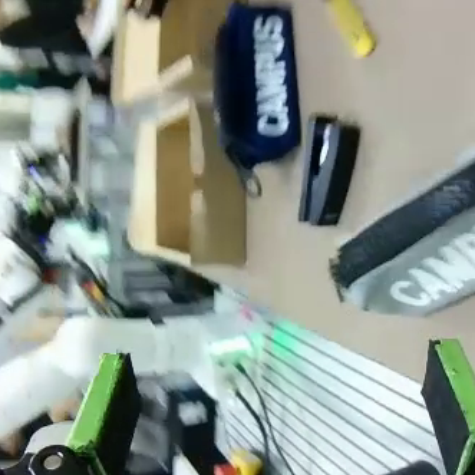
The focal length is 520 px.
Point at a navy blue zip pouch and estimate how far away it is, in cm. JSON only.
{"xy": [261, 79], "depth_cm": 62.0}
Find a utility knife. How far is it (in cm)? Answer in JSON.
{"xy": [347, 7], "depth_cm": 51.1}
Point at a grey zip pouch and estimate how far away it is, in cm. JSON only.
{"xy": [464, 223], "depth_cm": 31.7}
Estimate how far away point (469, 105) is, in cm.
38.8
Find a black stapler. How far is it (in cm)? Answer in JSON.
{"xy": [327, 168], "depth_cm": 52.1}
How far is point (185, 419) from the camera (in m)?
2.353
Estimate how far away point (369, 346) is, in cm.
51.0
